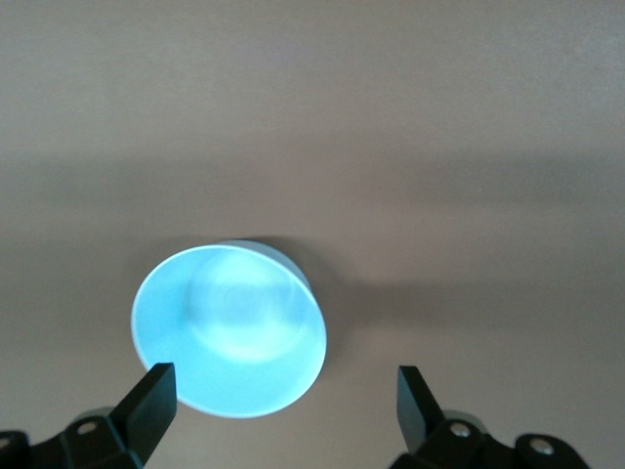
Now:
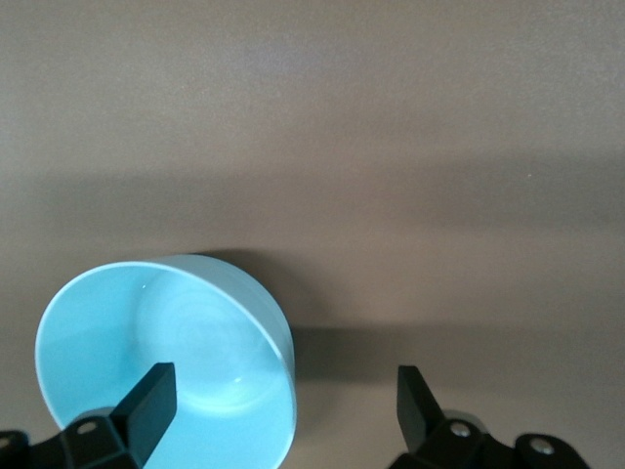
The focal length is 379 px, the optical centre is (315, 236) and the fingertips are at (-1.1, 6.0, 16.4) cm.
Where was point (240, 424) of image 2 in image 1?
[274, 365]
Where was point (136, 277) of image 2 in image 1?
[201, 253]
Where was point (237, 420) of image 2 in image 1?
[270, 363]
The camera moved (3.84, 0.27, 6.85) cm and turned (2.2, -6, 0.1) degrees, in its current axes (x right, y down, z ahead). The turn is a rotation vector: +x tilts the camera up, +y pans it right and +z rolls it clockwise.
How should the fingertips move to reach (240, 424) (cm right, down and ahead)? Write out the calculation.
Match in image 1: (274, 365)
Lens distortion: small
With the camera's turn undone = (274, 365) rotated by (-2.2, 6, -0.1) degrees = (314, 381)
Parallax in x = 314 - 240 = 74 px
Pixels from centre = 314 - 315 = -1 px
Depth = (focal length * move right - pixels from centre * move ahead) / parallax = (379 * 3.84 - (-1) * 6.85) / 74 = (1455.36 - (-6.85)) / 74 = 1462.21 / 74 = 19.8 cm
Right of the camera = (x - centre x) * depth / focal length = (240 - 315) * 19.8 / 379 = -3.9 cm
Down from the camera = (y - centre y) * depth / focal length = (424 - 236) * 19.8 / 379 = 9.8 cm
From the fingertips = (right, down, depth) - fingertips = (-3.9, 9.8, 19.8) - (-1.1, 6.0, 16.4) = (-2.8, 3.8, 3.4) cm
Between the fingers? no
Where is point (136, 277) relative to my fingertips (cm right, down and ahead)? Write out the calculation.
Match in image 1: (201, 253)
Lens distortion: small
With the camera's turn undone = (201, 253) rotated by (-2.2, 6, -0.1) degrees = (243, 267)
Parallax in x = 243 - 136 = 107 px
Pixels from centre = 243 - 315 = -72 px
Depth = (focal length * move right - pixels from centre * move ahead) / parallax = (379 * 3.84 - (-72) * 6.85) / 107 = (1455.36 - (-493.2)) / 107 = 1948.56 / 107 = 18.2 cm
Right of the camera = (x - centre x) * depth / focal length = (136 - 315) * 18.2 / 379 = -8.6 cm
Down from the camera = (y - centre y) * depth / focal length = (277 - 236) * 18.2 / 379 = 2.0 cm
From the fingertips = (right, down, depth) - fingertips = (-8.6, 2.0, 18.2) - (-1.1, 6.0, 16.4) = (-7.5, -4.0, 1.8) cm
Between the fingers? no
